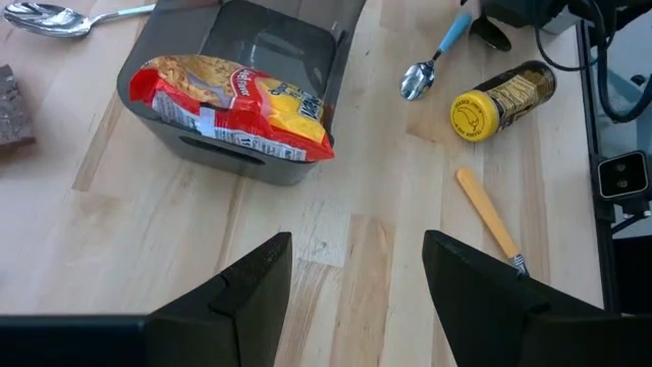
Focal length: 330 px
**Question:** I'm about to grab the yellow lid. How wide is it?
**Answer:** 1.8 inches

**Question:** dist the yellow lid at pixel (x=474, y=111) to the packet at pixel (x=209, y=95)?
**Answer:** 9.6 inches

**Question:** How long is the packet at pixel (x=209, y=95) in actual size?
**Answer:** 4.1 inches

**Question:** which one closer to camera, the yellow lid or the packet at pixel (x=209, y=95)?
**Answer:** the packet

